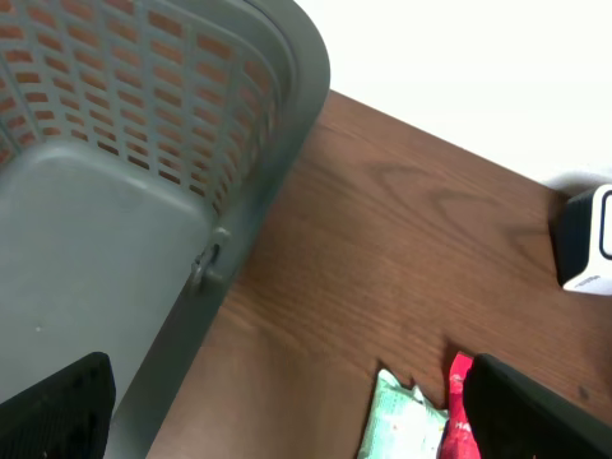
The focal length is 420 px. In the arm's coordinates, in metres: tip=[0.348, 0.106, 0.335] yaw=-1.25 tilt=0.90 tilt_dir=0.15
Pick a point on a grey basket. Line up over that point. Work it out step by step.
Grey basket: pixel (94, 123)
Spot straight below the gripper: (210, 407)
Offset right in the picture ≈ -0.140 m
Offset up in the picture ≈ 0.259 m
Picture right, in the arm's axes = (cos(yaw), sin(yaw)) = (cos(-1.25), sin(-1.25)) = (0.315, -0.949)
Picture up, in the arm's axes = (-sin(yaw), cos(yaw)) = (0.949, 0.315)
Move = offset right · picture right + offset up · picture up = -0.140 · (0.315, -0.949) + 0.259 · (0.949, 0.315) = (0.202, 0.214) m
Goal = tip + move = (0.348, 0.106) + (0.202, 0.214) = (0.550, 0.320) m
Length of the move = √(0.202² + 0.214²) = 0.294 m
Lined up already (within 0.02 m)? 0.294 ≥ 0.02, so no
